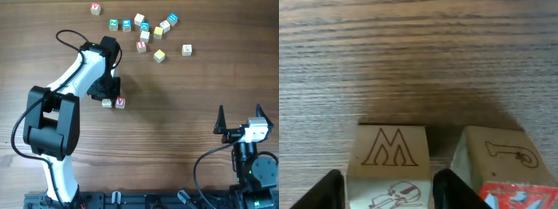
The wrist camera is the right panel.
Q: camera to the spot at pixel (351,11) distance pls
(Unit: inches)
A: 3.3 inches
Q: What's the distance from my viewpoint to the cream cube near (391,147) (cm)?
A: 10.0 centimetres
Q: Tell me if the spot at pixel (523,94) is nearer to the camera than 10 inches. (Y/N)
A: Y
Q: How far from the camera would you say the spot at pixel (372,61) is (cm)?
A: 9.4 centimetres
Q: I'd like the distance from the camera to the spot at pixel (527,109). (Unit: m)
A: 0.111 metres
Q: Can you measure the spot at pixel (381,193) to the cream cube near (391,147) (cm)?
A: 1.7 centimetres
